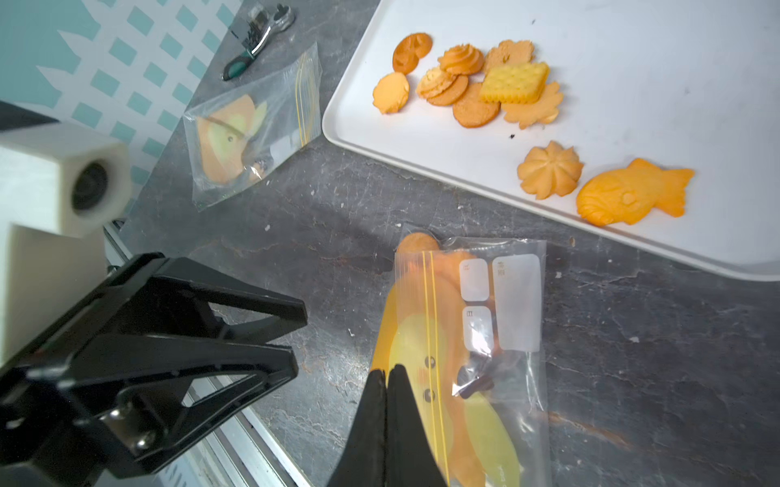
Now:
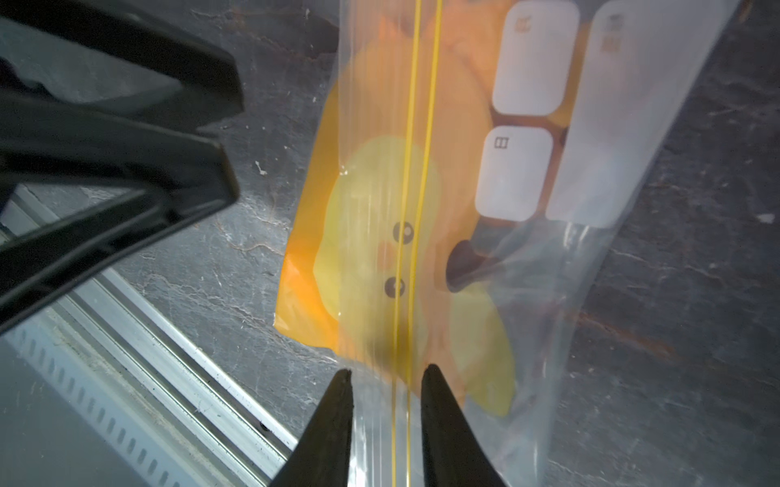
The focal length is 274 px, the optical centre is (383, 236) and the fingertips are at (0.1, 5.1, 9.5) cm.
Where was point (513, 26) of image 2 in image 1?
[463, 268]
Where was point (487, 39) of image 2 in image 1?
[454, 270]
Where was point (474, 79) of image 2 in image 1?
[452, 285]
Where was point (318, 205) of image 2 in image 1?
[385, 351]
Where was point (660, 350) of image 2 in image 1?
[618, 439]
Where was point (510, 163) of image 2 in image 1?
[475, 322]
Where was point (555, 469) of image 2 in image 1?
out of view
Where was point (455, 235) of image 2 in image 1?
[457, 362]
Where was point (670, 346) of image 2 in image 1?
[622, 435]
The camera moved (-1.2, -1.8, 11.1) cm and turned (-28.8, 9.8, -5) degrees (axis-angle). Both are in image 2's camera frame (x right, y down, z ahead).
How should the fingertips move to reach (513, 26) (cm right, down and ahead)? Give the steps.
In image 1: (463, 268)
Lens distortion: small, but non-square pixels can throw off triangulation
Depth by eye ≈ 10.2 cm
Right of the camera ≈ 4.9 cm
Down from the camera ≈ -7.3 cm
From the fingertips = (right, down, depth) − fingertips = (4.9, -7.3, 10.2) − (0.1, 5.1, 9.5) = (4.8, -12.4, 0.7) cm
Would the fingertips close on that exact spot? no
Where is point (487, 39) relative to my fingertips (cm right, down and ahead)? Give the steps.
In image 1: (454, 270)
Lens distortion: small, but non-square pixels can throw off triangulation
Depth by eye ≈ 10.3 cm
Right of the camera ≈ 4.0 cm
Down from the camera ≈ -6.9 cm
From the fingertips = (right, down, depth) − fingertips = (4.0, -6.9, 10.3) − (0.1, 5.1, 9.5) = (3.9, -12.0, 0.8) cm
Would the fingertips close on that exact spot? no
